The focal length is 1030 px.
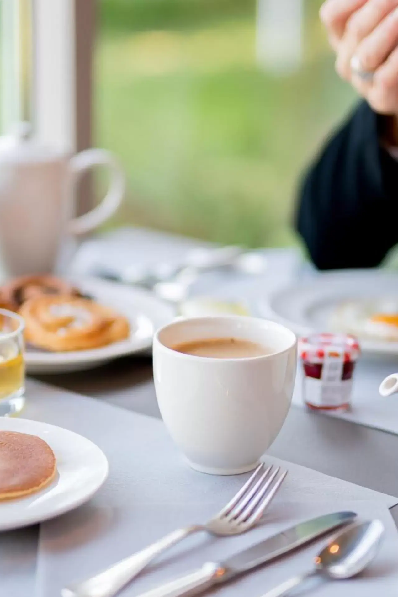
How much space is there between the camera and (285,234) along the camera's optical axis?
4863 mm

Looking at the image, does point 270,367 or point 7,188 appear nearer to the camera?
point 270,367

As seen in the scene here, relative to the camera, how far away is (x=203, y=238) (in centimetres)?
512

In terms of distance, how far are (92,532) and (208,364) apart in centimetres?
13

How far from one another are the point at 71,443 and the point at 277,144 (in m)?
4.76

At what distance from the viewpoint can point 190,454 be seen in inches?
28.5

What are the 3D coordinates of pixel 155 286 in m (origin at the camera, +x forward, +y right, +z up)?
(1.21, -0.05, 0.01)

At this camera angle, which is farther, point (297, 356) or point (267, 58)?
point (267, 58)

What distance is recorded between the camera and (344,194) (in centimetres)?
131

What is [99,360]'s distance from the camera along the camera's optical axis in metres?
0.94

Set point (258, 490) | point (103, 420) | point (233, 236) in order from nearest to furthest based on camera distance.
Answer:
point (258, 490)
point (103, 420)
point (233, 236)

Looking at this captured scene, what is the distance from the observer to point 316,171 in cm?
139

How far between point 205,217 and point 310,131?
0.74m

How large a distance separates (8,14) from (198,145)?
141 inches

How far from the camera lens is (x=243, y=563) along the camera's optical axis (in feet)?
1.93

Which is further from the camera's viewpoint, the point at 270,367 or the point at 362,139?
the point at 362,139

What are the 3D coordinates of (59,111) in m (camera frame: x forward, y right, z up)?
(1.78, -0.24, 0.32)

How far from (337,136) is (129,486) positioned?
0.79 meters

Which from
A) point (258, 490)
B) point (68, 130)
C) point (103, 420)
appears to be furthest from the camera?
point (68, 130)

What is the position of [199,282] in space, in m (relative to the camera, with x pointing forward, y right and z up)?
(1.24, 0.00, 0.02)

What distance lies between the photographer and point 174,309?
1088mm

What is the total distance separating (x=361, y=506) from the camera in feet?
2.23

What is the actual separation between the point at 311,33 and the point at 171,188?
111 centimetres
